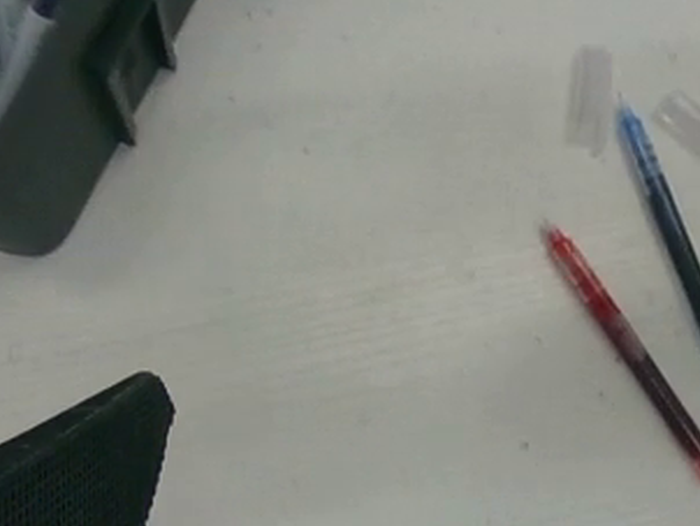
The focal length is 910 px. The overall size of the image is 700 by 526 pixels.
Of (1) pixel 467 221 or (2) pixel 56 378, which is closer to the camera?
(2) pixel 56 378

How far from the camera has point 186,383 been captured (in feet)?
1.080

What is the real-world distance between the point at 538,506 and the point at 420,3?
20.4 cm

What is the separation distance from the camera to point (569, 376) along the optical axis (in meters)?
0.340

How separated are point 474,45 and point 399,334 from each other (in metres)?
0.123

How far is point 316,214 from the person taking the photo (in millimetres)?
346

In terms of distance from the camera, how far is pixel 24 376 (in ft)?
1.070

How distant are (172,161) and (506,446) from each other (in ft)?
0.534

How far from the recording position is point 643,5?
37.7 centimetres

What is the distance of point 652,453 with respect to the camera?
336 mm

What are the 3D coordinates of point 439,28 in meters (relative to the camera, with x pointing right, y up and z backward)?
(0.037, 0.095, -0.367)

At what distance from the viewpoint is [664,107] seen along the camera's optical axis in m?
0.368

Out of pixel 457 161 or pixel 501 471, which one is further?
pixel 457 161

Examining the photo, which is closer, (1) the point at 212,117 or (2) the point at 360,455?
(2) the point at 360,455

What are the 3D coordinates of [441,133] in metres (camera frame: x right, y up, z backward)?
(0.037, 0.051, -0.357)

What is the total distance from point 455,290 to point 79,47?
0.155m

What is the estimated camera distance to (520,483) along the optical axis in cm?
33.0

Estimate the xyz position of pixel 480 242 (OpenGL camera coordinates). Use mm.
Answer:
(51, 8, -349)

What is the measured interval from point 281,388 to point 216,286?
0.044 metres

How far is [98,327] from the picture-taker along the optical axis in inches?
13.06

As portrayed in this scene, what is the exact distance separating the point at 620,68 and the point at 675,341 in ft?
0.384
